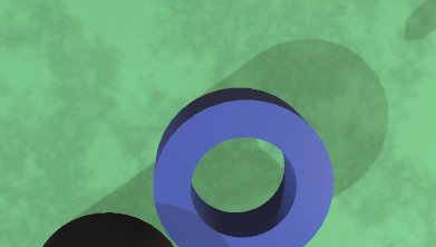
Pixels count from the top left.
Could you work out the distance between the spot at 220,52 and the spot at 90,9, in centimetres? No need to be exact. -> Close to 4 cm.
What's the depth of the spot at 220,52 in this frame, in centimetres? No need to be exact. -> The camera is 18 cm from the spot at 220,52.
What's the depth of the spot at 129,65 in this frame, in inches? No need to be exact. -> Around 7 in.
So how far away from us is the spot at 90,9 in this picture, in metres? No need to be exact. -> Somewhere near 0.17 m.
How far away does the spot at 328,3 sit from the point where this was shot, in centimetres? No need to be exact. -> About 17 cm.
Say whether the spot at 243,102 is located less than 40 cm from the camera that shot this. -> Yep.
